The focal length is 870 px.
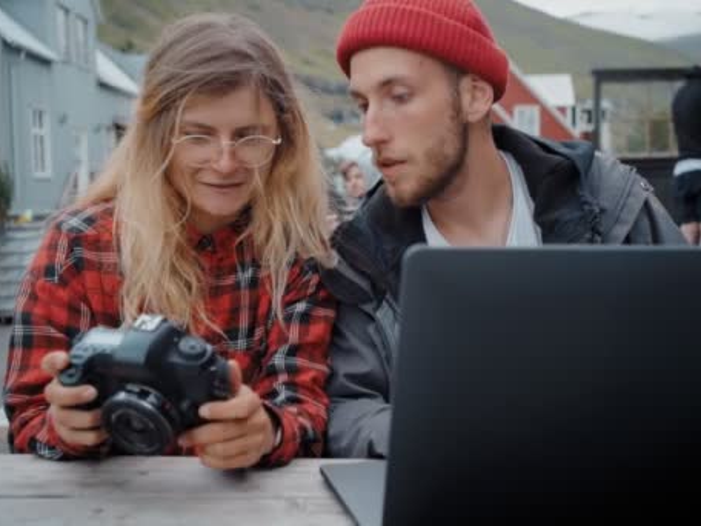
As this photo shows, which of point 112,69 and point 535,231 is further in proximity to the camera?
point 112,69

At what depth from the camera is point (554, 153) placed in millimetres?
1758

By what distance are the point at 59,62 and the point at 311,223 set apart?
6873mm

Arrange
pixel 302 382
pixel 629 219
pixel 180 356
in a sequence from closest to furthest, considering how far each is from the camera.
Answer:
pixel 180 356 < pixel 302 382 < pixel 629 219

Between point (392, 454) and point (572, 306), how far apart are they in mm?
192

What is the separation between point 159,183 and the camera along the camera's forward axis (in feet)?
4.97

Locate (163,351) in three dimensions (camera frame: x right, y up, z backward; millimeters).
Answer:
(-193, -91, -906)

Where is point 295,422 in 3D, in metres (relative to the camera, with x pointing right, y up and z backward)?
(-0.08, -0.22, -1.23)

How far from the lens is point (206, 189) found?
1.48m

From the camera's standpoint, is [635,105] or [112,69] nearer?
[112,69]

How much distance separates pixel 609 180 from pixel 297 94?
0.63 meters

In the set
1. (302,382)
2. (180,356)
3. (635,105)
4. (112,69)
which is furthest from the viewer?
(635,105)

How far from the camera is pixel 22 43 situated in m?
7.03

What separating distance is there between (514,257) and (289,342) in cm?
80

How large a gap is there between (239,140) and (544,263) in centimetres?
88

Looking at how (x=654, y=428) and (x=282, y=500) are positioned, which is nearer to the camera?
(x=654, y=428)

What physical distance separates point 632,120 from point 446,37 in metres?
7.91

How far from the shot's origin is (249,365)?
4.94 ft

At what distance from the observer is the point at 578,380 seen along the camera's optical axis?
0.71 m

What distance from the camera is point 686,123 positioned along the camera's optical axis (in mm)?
5378

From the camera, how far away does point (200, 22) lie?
1.61 metres

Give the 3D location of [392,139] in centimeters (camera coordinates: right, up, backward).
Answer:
(8, 23, -163)

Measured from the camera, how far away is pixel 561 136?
2186cm
